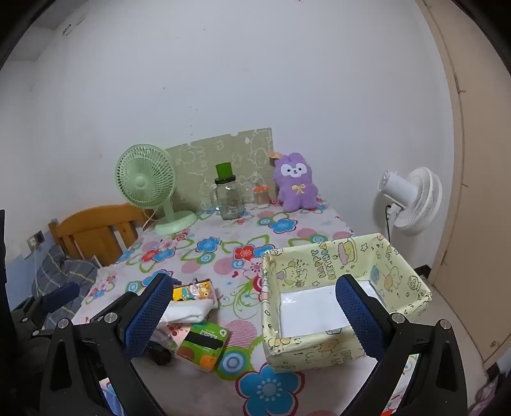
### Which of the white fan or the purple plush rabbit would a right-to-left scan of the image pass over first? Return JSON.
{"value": "the white fan"}

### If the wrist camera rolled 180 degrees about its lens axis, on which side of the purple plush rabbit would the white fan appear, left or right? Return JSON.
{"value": "left"}

